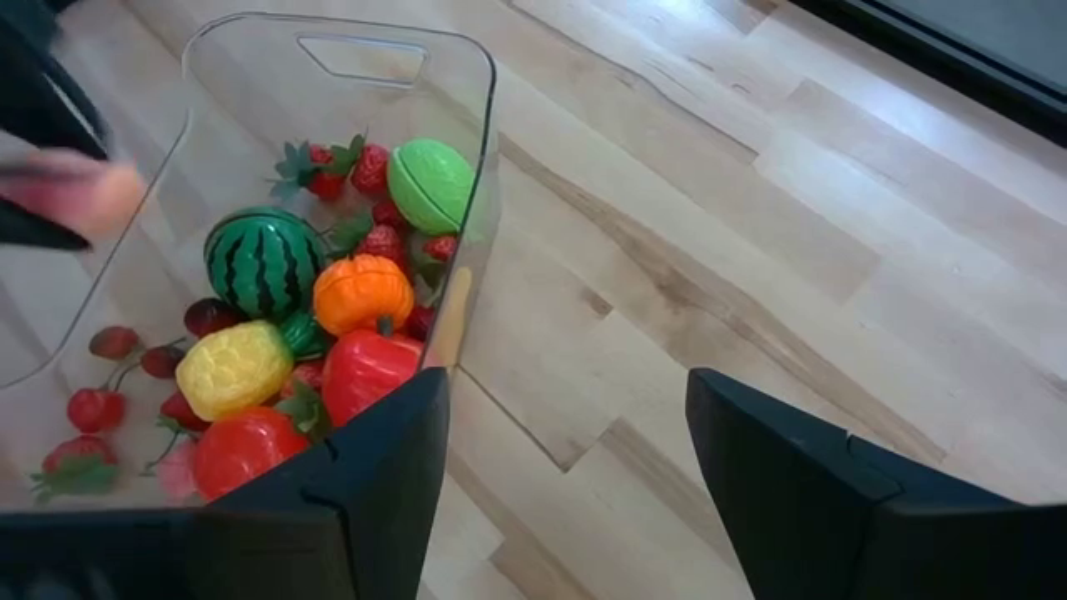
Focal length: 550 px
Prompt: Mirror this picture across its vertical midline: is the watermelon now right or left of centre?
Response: Right

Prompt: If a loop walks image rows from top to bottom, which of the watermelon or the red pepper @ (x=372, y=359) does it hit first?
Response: The watermelon

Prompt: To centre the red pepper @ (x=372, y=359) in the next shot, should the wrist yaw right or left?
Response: Left

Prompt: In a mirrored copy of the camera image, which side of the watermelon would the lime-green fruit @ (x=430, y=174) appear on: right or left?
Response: Left

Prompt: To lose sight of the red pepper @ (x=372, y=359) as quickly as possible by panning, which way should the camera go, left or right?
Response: Right

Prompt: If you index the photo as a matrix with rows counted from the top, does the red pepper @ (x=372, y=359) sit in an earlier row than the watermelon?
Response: No

